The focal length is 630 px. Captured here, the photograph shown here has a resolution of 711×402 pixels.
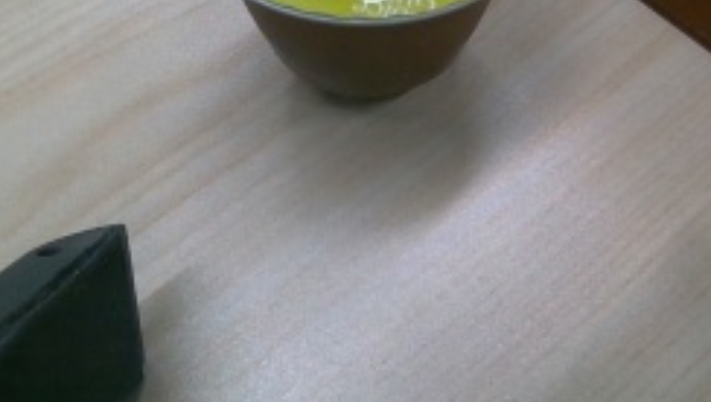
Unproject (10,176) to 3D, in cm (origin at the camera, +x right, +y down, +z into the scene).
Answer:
(-6.2, -0.4, 11.7)

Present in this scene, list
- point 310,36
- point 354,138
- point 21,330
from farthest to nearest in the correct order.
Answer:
point 354,138 → point 310,36 → point 21,330

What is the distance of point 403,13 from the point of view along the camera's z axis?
0.083 metres

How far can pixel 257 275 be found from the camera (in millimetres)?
106

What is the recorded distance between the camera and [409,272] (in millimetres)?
105

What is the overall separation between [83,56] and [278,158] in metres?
0.047

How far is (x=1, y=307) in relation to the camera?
65mm

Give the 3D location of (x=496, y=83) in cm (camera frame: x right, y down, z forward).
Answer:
(2.8, -2.3, 12.2)

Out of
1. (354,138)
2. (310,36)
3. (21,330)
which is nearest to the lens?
(21,330)

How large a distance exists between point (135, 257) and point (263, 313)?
25 mm

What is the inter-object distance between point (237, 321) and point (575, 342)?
0.178ft

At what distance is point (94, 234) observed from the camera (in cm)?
8.1

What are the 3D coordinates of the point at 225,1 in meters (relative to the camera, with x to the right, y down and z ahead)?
(-0.027, -0.042, 0.134)

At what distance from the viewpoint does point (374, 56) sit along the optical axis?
0.095 meters

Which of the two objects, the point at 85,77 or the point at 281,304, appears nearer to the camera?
the point at 281,304

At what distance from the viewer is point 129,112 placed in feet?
0.400

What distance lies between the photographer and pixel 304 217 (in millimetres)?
111

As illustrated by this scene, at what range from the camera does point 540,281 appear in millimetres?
104

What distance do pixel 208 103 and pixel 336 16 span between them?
0.047 m

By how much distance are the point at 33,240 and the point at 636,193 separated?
106 millimetres

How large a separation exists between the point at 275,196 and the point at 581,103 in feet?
0.198

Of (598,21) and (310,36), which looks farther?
(598,21)

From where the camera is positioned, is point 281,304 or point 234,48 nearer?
point 281,304
